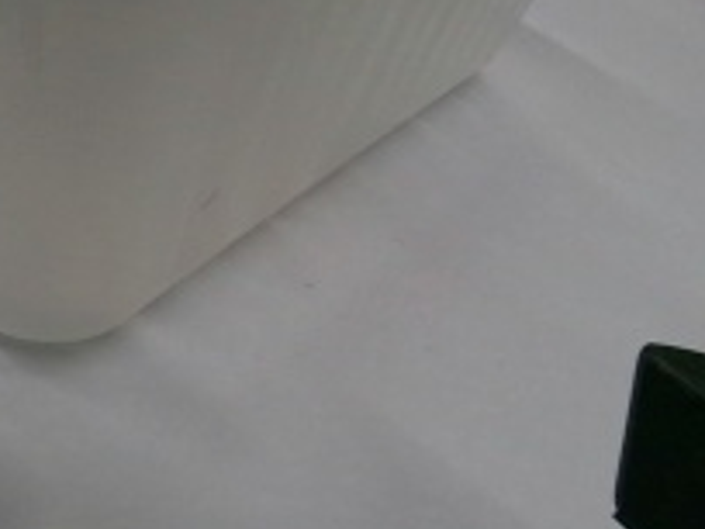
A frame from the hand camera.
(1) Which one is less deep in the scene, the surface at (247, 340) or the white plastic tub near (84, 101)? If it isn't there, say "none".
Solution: white plastic tub near (84, 101)
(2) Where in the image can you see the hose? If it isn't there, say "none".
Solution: none
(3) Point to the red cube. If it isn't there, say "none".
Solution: none
